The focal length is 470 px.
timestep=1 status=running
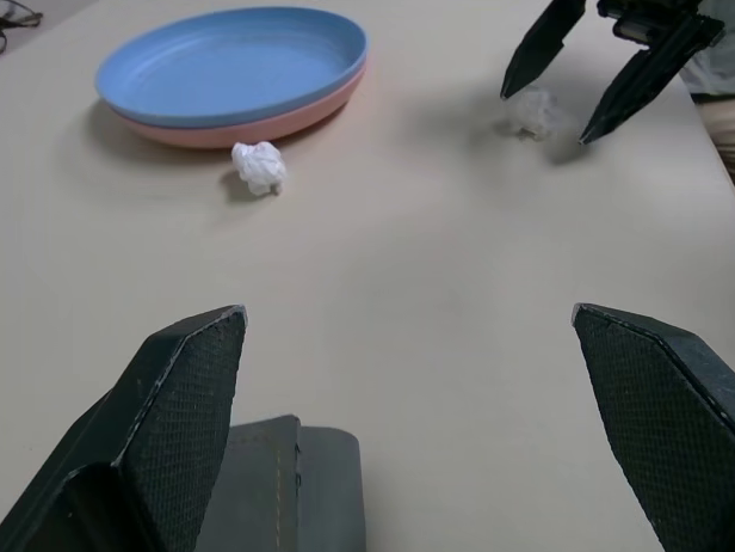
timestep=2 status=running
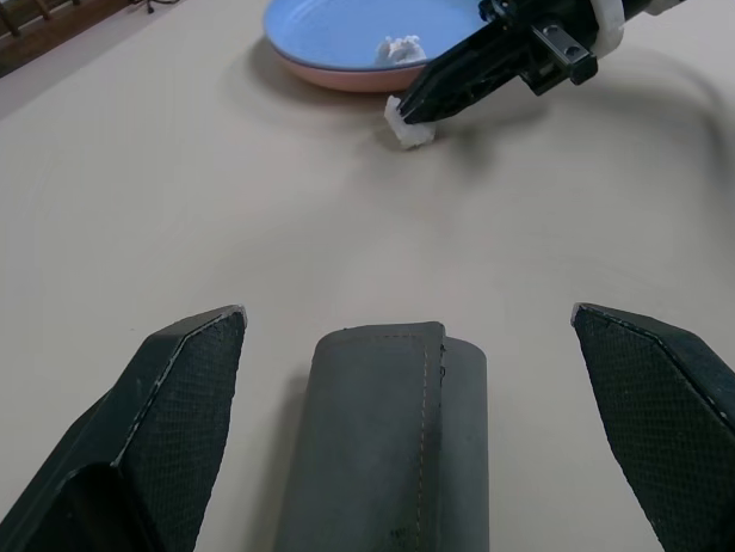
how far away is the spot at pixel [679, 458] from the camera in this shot ~6.8 cm
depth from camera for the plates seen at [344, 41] ~36.8 cm
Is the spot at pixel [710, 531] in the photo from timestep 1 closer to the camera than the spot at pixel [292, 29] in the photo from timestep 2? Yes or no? yes
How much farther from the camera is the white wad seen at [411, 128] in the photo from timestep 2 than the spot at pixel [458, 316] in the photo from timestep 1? 7.3 cm
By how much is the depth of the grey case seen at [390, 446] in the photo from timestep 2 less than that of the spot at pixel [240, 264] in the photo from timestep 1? 9.8 cm
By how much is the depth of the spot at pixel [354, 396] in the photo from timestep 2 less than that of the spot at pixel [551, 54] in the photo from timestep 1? 14.6 cm
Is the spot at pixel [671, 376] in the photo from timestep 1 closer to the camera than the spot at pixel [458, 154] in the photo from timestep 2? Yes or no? yes
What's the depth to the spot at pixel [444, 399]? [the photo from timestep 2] ~14.5 cm
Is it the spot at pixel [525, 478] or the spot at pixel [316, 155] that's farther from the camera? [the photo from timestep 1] the spot at pixel [316, 155]
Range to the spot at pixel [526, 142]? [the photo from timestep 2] ~27.1 cm
